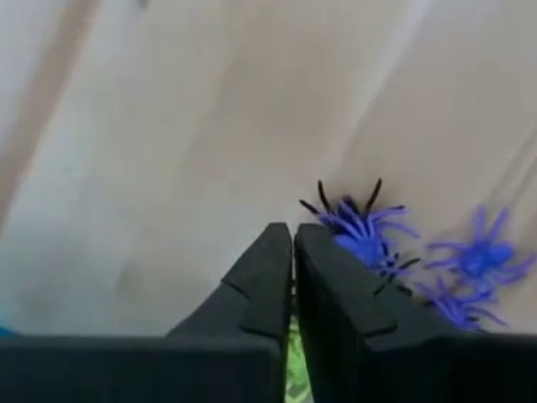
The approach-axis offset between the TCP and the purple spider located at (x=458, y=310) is 2.7 cm.
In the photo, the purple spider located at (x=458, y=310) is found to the right of the gripper.
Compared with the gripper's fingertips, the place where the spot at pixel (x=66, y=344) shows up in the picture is lower.
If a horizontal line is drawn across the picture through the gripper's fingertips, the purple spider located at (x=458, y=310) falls below it.
